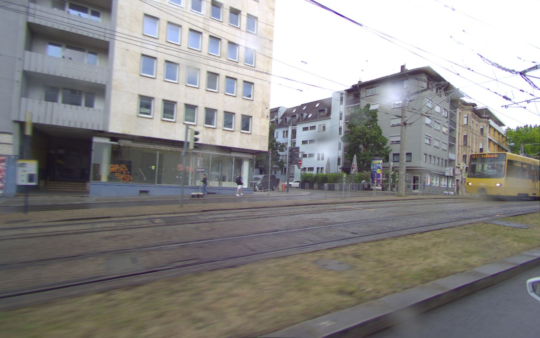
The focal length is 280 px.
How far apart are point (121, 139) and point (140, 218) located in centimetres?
1307

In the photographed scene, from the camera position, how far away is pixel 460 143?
5262 cm

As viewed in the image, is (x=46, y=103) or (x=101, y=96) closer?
(x=46, y=103)

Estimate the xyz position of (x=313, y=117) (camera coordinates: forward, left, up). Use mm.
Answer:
(54897, -8192, 10140)

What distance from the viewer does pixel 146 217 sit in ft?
28.9

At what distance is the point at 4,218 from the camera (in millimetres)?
8184

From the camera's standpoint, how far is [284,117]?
6232cm

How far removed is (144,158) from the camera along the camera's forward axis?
28.9m

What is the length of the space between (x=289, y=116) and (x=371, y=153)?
23.3 meters

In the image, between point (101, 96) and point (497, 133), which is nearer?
point (101, 96)

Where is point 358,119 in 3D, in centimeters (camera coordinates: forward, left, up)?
(4114, -1287, 731)

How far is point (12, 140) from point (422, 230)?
2135 cm

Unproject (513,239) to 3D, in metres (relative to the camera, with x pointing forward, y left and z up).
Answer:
(5.98, -5.22, -1.41)

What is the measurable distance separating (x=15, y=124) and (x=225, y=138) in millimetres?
12848

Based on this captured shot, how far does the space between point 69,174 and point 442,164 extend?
152 feet

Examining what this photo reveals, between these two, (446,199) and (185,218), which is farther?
(446,199)

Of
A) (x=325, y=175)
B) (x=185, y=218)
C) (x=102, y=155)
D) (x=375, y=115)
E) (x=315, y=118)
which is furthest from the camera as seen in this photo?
(x=315, y=118)

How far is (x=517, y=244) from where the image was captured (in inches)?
217

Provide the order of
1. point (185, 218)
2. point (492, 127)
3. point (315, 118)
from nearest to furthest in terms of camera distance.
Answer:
point (185, 218), point (315, 118), point (492, 127)

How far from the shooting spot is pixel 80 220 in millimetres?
8066

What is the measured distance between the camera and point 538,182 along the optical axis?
23.7 m

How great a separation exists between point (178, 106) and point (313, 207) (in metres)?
13.8

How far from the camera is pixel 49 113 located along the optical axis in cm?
1672
